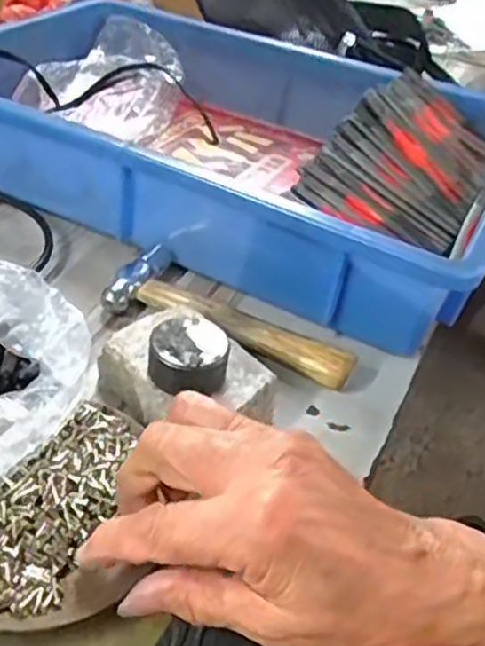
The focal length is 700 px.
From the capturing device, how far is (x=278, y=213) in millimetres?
395

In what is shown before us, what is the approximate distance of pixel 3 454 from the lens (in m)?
0.295

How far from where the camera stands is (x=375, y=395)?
1.317 ft

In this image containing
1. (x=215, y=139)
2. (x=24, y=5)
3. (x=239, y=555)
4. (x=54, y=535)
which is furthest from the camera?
(x=24, y=5)

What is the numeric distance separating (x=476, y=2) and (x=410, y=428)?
0.734 meters

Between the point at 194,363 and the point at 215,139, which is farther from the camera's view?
the point at 215,139

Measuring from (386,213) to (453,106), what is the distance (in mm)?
187

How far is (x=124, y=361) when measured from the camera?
348 mm

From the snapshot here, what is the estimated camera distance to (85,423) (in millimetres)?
320

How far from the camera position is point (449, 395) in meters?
1.432

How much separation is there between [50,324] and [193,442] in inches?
4.80

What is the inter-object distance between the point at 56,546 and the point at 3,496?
0.100 ft

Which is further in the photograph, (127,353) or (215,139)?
(215,139)

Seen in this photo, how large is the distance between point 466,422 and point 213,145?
3.119 ft

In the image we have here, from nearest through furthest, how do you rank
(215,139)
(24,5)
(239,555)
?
1. (239,555)
2. (215,139)
3. (24,5)

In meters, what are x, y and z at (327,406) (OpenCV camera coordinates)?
(0.045, 0.045, 0.386)

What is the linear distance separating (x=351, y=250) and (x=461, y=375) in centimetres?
117.5

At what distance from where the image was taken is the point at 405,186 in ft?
1.533

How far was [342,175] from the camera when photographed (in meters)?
0.457

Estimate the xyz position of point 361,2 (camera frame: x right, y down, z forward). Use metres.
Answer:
(0.146, -0.400, 0.885)

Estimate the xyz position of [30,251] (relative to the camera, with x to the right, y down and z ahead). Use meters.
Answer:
(-0.143, -0.048, 0.462)

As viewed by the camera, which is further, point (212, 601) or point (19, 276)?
point (19, 276)

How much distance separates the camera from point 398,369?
16.50 inches
